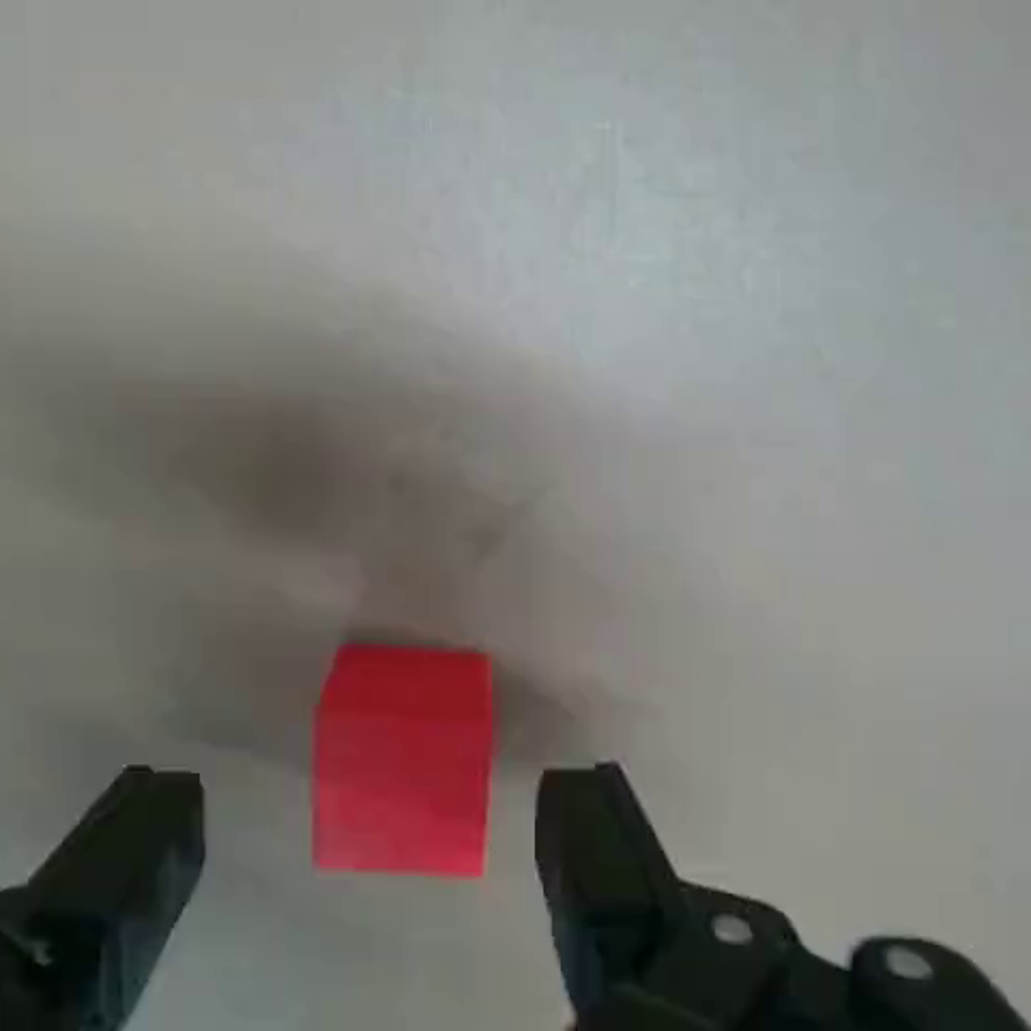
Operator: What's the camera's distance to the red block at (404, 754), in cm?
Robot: 16.0
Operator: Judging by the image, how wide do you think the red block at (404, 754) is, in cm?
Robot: 3.5
